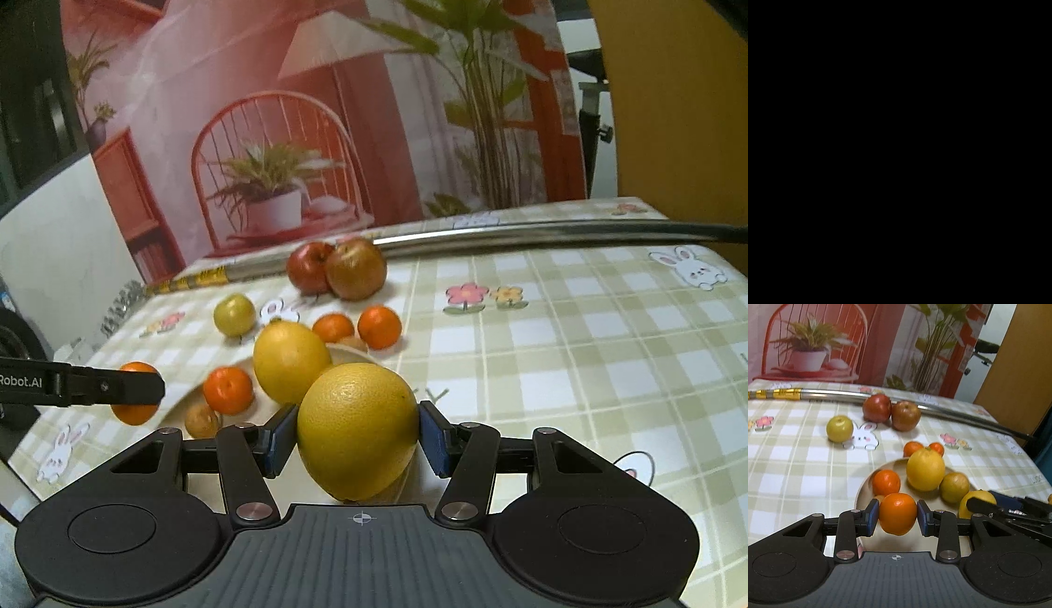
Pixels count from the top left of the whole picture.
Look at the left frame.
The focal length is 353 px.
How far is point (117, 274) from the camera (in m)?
1.200
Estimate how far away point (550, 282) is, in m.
0.304
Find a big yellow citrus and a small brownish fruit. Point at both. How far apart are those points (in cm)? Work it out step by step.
Big yellow citrus: pixel (358, 431), depth ~ 11.7 cm
Small brownish fruit: pixel (202, 421), depth ~ 23.1 cm
Difference in the image plane ~ 11.7 cm
Depth difference = 23.1 - 11.7 = 11.4 cm
Straight-line distance = sqrt(difference in the image plane**2 + depth difference**2) = sqrt(11.7**2 + 11.4**2) = 16.3 cm
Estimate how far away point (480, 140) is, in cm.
61.3
